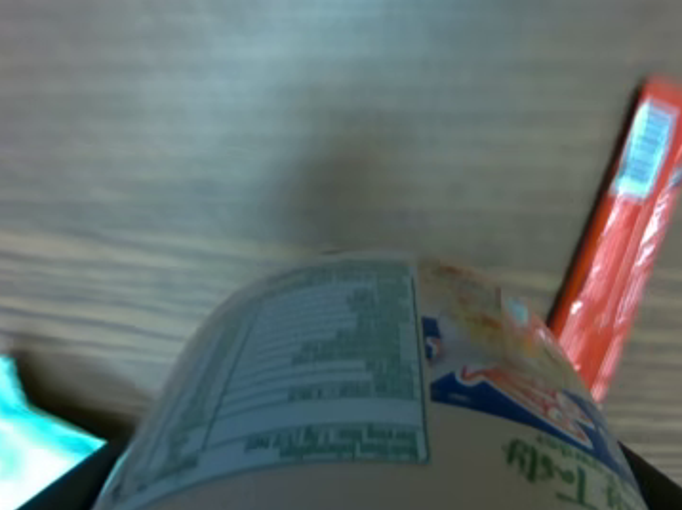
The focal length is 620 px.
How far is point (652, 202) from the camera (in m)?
0.232
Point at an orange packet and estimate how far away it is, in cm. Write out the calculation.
Location: (593, 313)
Endpoints: (589, 224), (657, 250)
Size in the image = sqrt((657 - 589)**2 + (250 - 224)**2) = 73 px
True size ~ 2.8 cm
Distance from the camera = focal length * true size / size in the image = 620 * 2.8 / 73 = 23.8 cm
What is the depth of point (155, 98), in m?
0.222
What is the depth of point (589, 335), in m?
0.240
